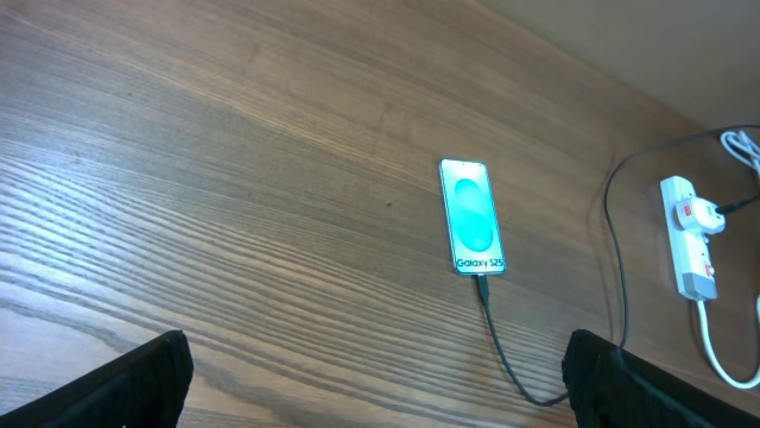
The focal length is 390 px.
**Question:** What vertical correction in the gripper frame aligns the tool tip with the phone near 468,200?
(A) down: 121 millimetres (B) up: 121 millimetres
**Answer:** (A)

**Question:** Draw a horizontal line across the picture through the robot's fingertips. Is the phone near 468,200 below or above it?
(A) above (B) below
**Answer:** (A)

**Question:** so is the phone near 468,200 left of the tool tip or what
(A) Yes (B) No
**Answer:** (B)

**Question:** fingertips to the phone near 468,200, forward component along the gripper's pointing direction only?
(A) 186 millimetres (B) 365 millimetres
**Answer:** (B)

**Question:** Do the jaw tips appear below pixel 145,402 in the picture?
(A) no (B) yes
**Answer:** (A)

